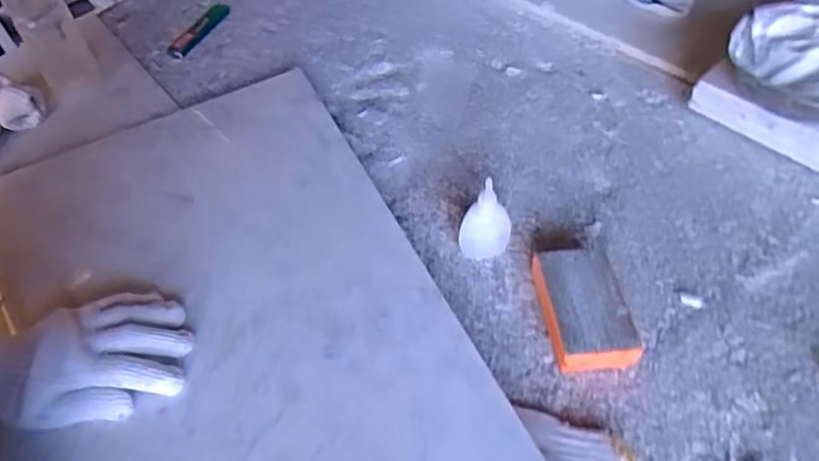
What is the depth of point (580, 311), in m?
0.484
